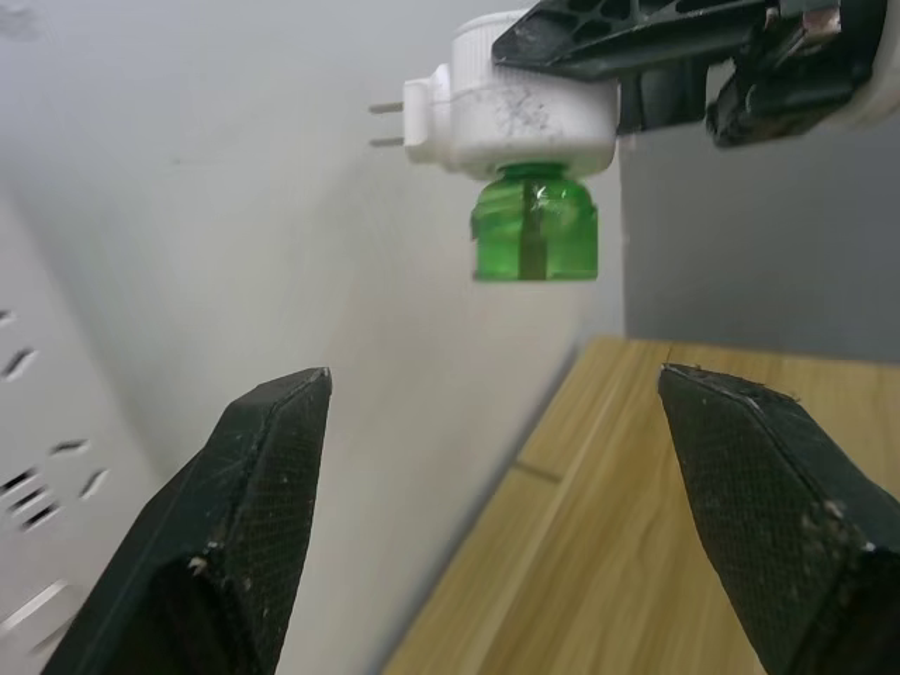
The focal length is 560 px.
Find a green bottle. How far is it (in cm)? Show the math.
Pixel: (532, 217)
Edges: (533, 163), (535, 279)
Apparent span = √((535 - 533)² + (279 - 163)²) = 116 px
Real span ≈ 3.2 cm
Distance from the camera = focal length × real span / apparent span = 560 × 3.2 / 116 = 15.4 cm
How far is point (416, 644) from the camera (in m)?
0.372
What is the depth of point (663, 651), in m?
0.336
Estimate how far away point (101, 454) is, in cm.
16.2
